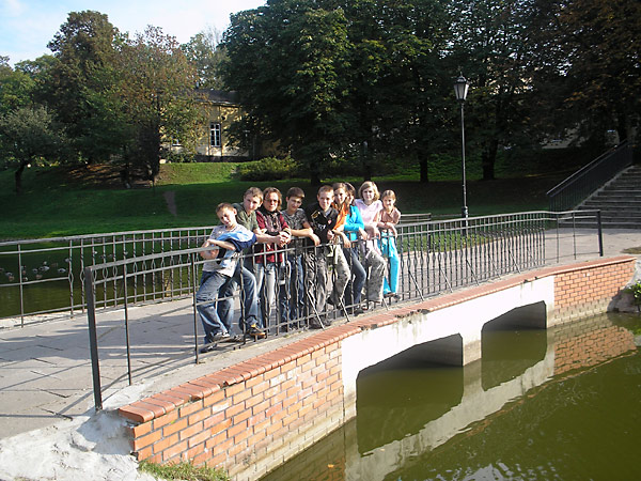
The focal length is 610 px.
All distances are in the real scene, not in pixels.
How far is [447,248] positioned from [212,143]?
4479cm

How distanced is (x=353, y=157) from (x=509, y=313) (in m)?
20.3

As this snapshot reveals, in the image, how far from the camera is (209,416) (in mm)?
4602

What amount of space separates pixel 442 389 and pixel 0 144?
3863cm

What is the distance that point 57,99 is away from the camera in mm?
46000

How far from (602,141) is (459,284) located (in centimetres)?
2477

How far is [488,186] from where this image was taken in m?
31.2

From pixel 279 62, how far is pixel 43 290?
57.9 ft

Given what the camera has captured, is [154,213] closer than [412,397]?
No

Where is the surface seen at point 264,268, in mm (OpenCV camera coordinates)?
(-558, 282, 6031)

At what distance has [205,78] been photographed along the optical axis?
71312mm

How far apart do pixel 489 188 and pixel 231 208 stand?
26.8 meters

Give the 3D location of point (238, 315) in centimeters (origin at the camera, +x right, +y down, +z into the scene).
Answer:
(-106, 98, 788)

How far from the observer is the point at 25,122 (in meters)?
38.7

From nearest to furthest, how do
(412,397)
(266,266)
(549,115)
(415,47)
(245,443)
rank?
(245,443)
(266,266)
(412,397)
(549,115)
(415,47)

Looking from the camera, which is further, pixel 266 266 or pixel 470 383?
pixel 470 383

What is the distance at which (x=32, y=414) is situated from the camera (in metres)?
4.43

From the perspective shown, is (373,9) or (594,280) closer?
(594,280)

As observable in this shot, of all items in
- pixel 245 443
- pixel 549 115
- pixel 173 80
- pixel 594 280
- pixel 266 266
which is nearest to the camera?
pixel 245 443

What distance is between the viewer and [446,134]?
98.1 ft

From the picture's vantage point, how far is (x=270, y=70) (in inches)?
1191

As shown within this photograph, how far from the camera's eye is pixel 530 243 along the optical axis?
11031 mm

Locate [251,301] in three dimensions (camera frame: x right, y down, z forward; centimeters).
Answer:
(-68, 60, 596)
